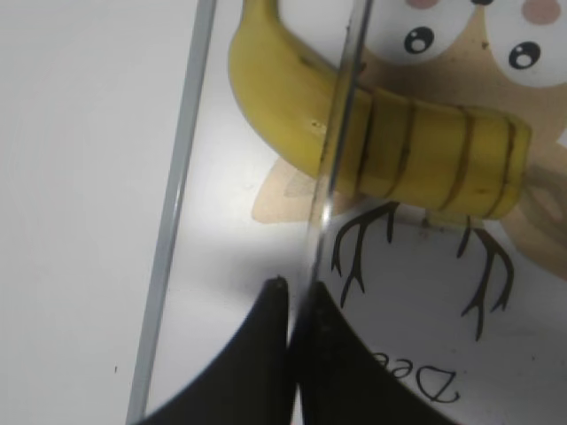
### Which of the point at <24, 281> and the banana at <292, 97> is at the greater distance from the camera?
point at <24, 281>

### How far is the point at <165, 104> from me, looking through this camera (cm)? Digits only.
19.7

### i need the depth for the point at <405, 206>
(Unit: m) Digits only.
0.177

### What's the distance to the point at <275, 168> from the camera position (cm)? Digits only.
18.6

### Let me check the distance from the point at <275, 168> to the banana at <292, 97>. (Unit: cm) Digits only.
4.0

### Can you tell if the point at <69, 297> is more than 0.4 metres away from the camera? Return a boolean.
false

